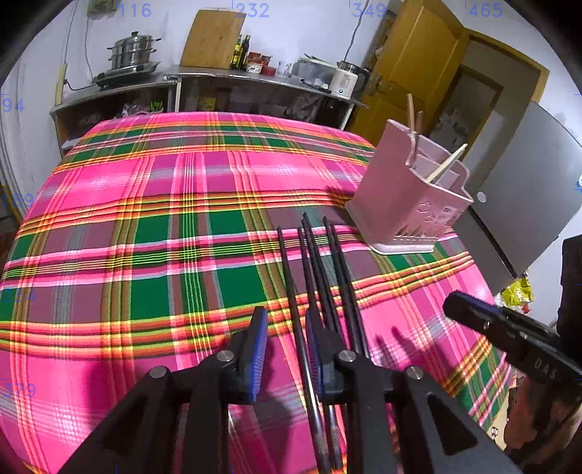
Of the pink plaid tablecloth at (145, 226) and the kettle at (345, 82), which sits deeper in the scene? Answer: The kettle.
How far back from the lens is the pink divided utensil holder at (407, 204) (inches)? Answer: 8.3 in.
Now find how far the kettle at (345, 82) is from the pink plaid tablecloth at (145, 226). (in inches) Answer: 52.6 in.
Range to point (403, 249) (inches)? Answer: 10.8 in.
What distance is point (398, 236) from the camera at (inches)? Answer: 9.9 in.
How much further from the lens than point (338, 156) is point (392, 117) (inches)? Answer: 36.2 in.
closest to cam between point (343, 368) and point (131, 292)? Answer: Point (343, 368).
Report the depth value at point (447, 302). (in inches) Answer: 5.2 in.
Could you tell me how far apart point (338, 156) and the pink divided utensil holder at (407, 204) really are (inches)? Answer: 10.2 in.
